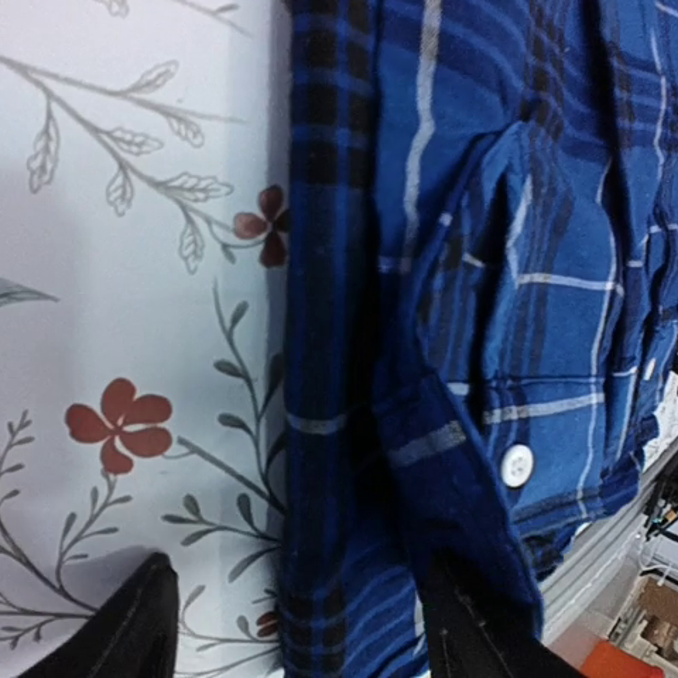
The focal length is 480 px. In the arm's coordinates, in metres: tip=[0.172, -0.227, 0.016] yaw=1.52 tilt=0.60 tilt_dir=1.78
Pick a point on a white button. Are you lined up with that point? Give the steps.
White button: at (519, 458)
Going straight down, the gripper lands at: (290, 565)
Gap right in the image ~ 0.074 m
Gap up in the image ~ 0.004 m
Image right, in the arm's axes = (cos(yaw), sin(yaw)) = (cos(1.52), sin(1.52)) = (0.051, 0.999)
Image up, in the arm's axes = (-sin(yaw), cos(yaw)) = (-0.999, 0.051)
Move = gap right * image right + gap up * image up = 0.074 * (0.051, 0.999) + 0.004 * (-0.999, 0.051) = (0.000, 0.074) m
Goal = tip + move = (0.172, -0.227) + (0.000, 0.074) = (0.172, -0.153) m
Length of the move = sqrt(0.000**2 + 0.074**2) = 0.074 m
Lined up (within 0.02 m)? 0.074 >= 0.02, so no
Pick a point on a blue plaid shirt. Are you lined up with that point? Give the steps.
Blue plaid shirt: at (493, 154)
Going straight down, the gripper lands at: (290, 565)
Gap right in the image ~ 0.051 m
Gap up in the image ~ 0.087 m
Image right, in the arm's axes = (cos(yaw), sin(yaw)) = (cos(1.52), sin(1.52)) = (0.051, 0.999)
Image up, in the arm's axes = (-sin(yaw), cos(yaw)) = (-0.999, 0.051)
Move = gap right * image right + gap up * image up = 0.051 * (0.051, 0.999) + 0.087 * (-0.999, 0.051) = (-0.084, 0.055) m
Goal = tip + move = (0.172, -0.227) + (-0.084, 0.055) = (0.088, -0.172) m
Length of the move = sqrt((-0.084)**2 + 0.055**2) = 0.100 m
Lined up (within 0.02 m)? 0.100 >= 0.02, so no
